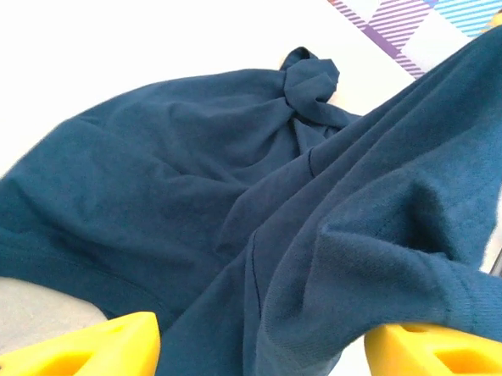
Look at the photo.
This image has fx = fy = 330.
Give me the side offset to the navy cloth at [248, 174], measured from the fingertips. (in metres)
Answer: Left 0.011 metres
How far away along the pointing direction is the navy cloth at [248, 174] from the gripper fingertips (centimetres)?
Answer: About 24.9 centimetres
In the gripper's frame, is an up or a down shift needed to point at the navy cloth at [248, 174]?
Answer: Down
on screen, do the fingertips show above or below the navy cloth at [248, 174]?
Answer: Below
